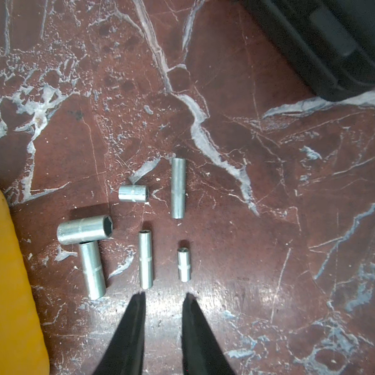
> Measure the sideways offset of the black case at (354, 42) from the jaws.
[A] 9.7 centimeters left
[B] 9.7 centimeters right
[B]
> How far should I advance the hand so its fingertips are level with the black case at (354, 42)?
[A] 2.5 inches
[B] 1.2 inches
[A]
